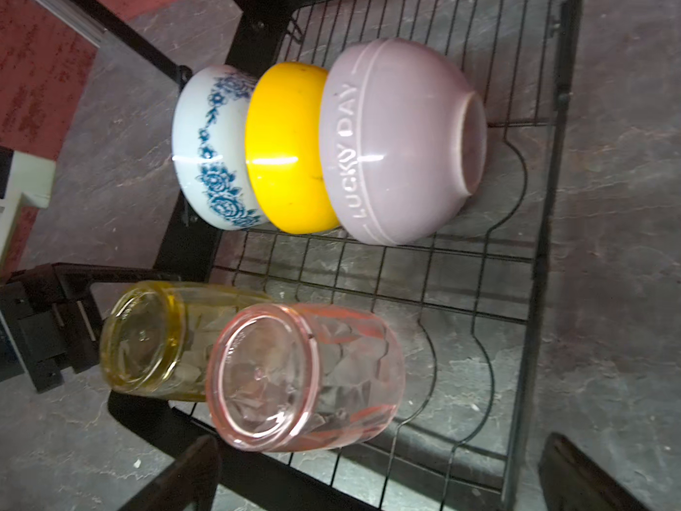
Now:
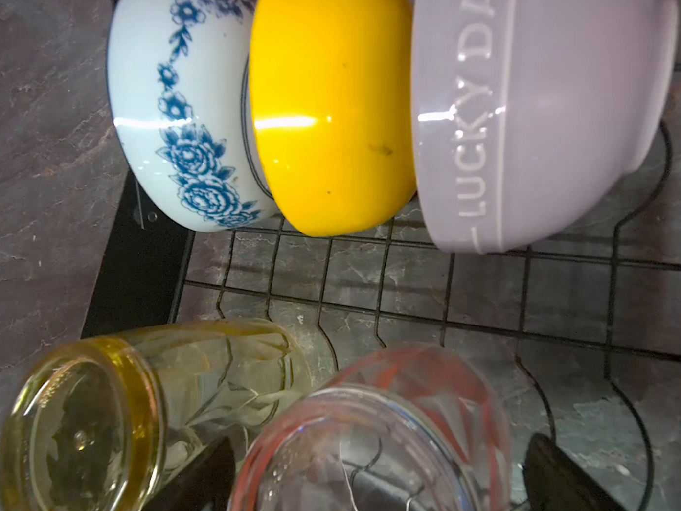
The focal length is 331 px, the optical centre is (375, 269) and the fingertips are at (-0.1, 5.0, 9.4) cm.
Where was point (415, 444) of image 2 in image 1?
[293, 327]
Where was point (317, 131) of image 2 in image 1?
[281, 167]
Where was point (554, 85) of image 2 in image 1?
[386, 148]
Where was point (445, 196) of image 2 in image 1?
[343, 205]
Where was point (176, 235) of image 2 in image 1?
[209, 233]
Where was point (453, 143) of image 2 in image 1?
[340, 176]
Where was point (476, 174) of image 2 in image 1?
[354, 193]
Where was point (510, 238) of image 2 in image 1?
[390, 233]
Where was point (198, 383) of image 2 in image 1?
[207, 314]
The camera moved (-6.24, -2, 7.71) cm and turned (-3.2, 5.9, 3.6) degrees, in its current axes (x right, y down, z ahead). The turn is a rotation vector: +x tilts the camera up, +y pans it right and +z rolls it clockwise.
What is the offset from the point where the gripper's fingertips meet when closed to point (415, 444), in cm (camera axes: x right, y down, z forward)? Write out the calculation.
Same point in image 1: (293, 327)
Lens distortion: small
Without the rotation = (293, 327) rotated by (3.2, -5.9, -3.6) degrees = (260, 316)
Shift in x = 260 - 415 = -155 px
Pixels from centre = 260 - 375 = -115 px
Depth = (focal length × move right - pixels from centre × move ahead) / shift = (331 × (-6.24) - (-115) × 7.71) / (-155) = (-2065.44 - (-886.65)) / (-155) = -1178.79 / (-155) = 7.6 cm
Right of the camera ≈ 0.9 cm
Down from the camera ≈ 3.8 cm
From the fingertips = (right, down, depth) - fingertips = (0.9, 3.8, 7.6) - (-0.1, 5.0, 9.4) = (1.0, -1.2, -1.8) cm
Between the fingers? no
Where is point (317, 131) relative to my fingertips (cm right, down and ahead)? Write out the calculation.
Same point in image 1: (281, 167)
Lens distortion: small
Without the rotation = (281, 167) rotated by (3.2, -5.9, -3.6) degrees = (233, 150)
Shift in x = 233 - 317 = -84 px
Pixels from centre = 233 - 375 = -142 px
Depth = (focal length × move right - pixels from centre × move ahead) / shift = (331 × (-6.24) - (-142) × 7.71) / (-84) = (-2065.44 - (-1094.82)) / (-84) = -970.62 / (-84) = 11.6 cm
Right of the camera ≈ -2.0 cm
Down from the camera ≈ -4.5 cm
From the fingertips = (right, down, depth) - fingertips = (-2.0, -4.5, 11.6) - (-0.1, 5.0, 9.4) = (-1.9, -9.5, 2.2) cm
Between the fingers? no
